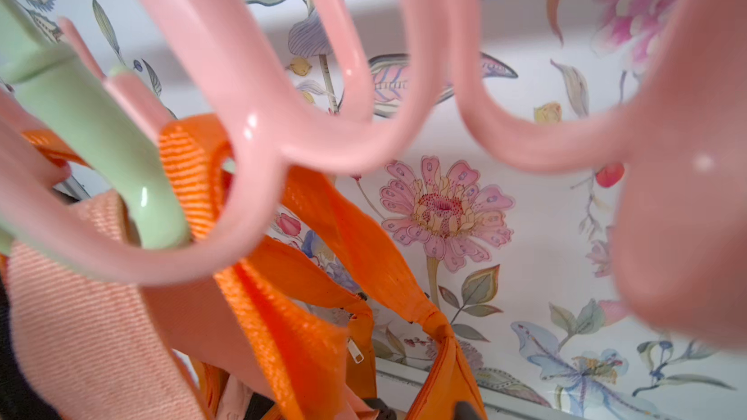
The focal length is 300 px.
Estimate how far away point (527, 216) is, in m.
0.31
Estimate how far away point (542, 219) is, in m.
0.30
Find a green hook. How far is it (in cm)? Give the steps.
Pixel: (98, 131)
Opposite edges: (54, 131), (104, 89)
Span in pixels = √((104 - 54)² + (131 - 89)²) = 65 px
True span ≈ 1.4 cm
Depth = focal length · true span / span in pixels = 300 · 1.4 / 65 = 6.5 cm
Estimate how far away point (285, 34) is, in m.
0.28
